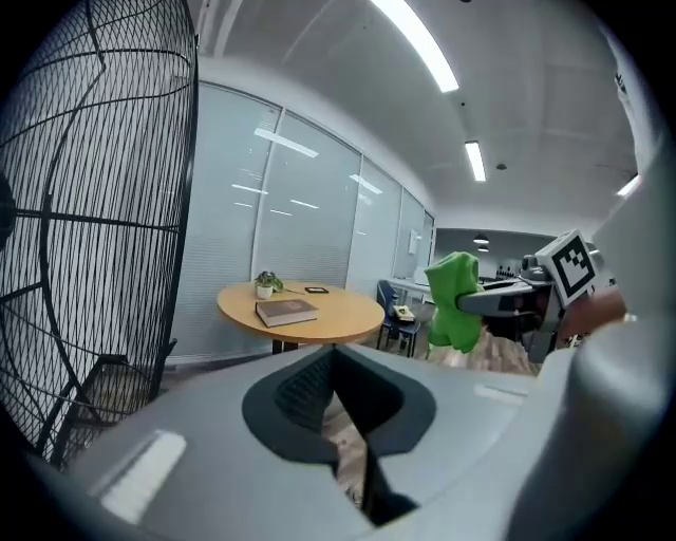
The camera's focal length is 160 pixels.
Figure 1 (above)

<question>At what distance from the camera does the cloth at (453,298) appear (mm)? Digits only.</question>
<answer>189</answer>
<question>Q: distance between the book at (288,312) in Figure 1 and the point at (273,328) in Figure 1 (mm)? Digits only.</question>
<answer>83</answer>
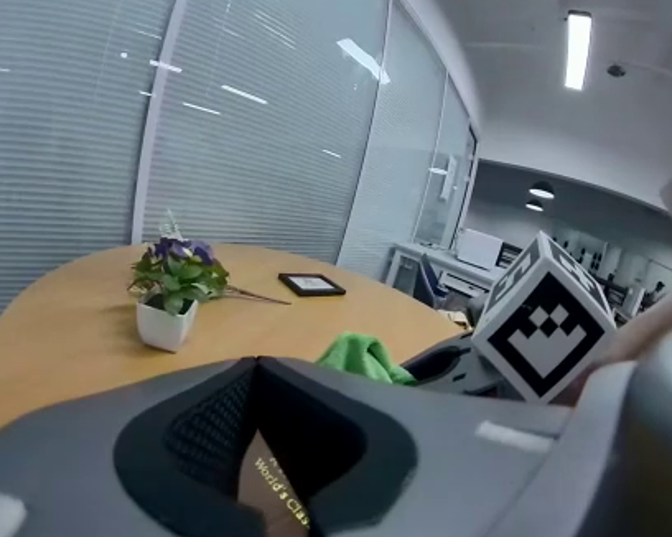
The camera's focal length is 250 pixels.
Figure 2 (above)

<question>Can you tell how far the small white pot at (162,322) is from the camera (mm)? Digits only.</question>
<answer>246</answer>
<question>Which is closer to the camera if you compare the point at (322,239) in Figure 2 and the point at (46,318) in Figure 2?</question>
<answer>point at (46,318) in Figure 2</answer>
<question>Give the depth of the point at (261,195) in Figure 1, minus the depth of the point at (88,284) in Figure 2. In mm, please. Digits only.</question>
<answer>871</answer>
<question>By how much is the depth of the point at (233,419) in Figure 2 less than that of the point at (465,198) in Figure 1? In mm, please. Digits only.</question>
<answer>3252</answer>
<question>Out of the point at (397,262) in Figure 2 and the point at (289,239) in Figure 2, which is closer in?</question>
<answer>point at (289,239) in Figure 2</answer>
